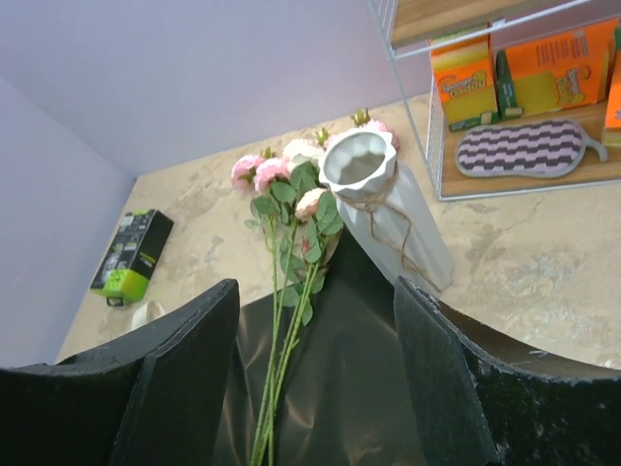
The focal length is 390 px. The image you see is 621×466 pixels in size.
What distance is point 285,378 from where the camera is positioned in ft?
1.689

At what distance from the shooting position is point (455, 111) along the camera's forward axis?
0.553 meters

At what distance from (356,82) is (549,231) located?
405 mm

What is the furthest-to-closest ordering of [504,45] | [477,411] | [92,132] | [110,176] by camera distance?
[110,176]
[92,132]
[504,45]
[477,411]

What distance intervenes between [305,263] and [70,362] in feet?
1.631

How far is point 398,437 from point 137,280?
1.815ft

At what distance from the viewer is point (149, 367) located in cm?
7.1

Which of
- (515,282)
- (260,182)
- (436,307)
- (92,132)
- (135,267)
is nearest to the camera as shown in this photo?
(436,307)

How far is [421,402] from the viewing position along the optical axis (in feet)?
0.355

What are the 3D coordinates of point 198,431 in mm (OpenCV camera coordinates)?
(-29, 51, 99)

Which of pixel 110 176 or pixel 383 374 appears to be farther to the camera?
pixel 110 176

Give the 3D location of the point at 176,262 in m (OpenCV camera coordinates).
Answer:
(-0.262, 0.058, 0.761)

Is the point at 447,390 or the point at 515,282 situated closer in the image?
the point at 447,390

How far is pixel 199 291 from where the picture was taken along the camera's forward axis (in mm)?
688

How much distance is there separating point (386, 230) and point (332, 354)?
227 millimetres

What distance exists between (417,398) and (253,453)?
43.9 centimetres

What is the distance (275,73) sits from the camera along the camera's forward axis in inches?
27.39

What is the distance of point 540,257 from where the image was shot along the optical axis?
445mm

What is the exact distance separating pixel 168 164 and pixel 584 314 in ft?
2.916

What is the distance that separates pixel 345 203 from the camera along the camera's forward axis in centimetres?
34.8

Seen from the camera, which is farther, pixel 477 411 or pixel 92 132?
pixel 92 132

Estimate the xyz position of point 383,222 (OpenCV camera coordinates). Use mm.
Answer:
(65, -10, 344)

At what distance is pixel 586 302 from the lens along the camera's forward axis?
399mm
